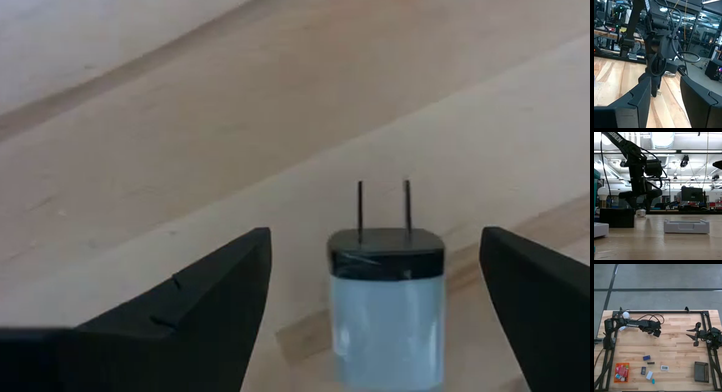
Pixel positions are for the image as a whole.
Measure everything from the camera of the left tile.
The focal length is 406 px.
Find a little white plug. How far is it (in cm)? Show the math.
Location: (385, 305)
Edges: (330, 285), (444, 285)
Span in the image = 444 - 330 = 114 px
Real span ≈ 2.6 cm
Depth = focal length × real span / span in the image = 406 × 2.6 / 114 = 9.3 cm
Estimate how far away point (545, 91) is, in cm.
11.0
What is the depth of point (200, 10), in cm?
11.0
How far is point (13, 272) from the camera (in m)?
0.115
